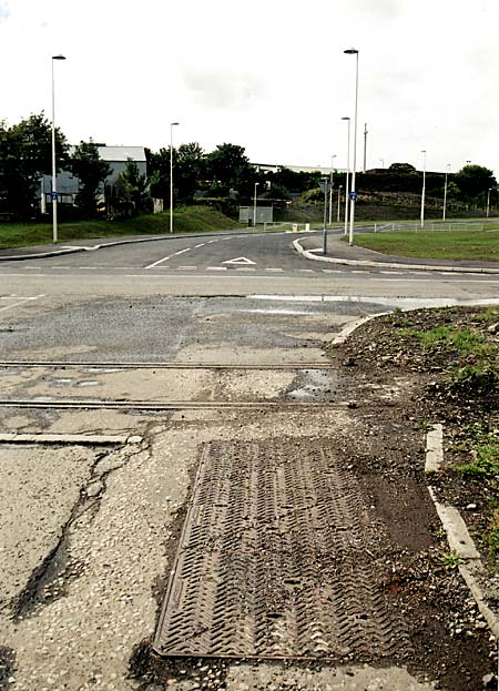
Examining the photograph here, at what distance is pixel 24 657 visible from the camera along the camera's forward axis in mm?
3129

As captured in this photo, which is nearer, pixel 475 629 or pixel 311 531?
pixel 475 629

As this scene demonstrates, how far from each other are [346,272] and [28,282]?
32.2 ft

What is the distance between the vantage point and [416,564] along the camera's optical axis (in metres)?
3.88

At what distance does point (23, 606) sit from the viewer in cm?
351

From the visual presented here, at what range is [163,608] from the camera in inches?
138

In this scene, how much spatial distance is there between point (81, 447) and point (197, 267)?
19228mm

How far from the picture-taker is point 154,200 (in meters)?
73.6

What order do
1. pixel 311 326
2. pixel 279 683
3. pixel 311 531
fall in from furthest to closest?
pixel 311 326
pixel 311 531
pixel 279 683

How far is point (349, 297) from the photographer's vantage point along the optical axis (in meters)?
16.0

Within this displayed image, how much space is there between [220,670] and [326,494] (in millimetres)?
1907

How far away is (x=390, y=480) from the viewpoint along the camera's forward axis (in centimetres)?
506

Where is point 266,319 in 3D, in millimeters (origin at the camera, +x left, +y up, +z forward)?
(-284, 421, 12523)

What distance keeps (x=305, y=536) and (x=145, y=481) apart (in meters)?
1.30

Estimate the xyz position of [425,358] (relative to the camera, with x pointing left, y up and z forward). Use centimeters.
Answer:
(-203, -15, 877)

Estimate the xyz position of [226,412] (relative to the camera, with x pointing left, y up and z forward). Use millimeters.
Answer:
(204, -597, 6801)

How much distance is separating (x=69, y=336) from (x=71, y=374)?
2.51 m

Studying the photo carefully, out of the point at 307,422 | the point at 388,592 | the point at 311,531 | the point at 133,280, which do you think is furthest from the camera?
the point at 133,280

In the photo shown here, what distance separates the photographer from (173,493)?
4848 mm

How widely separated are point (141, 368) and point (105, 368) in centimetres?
41

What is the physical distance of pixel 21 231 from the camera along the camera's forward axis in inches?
1665

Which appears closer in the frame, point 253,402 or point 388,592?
point 388,592
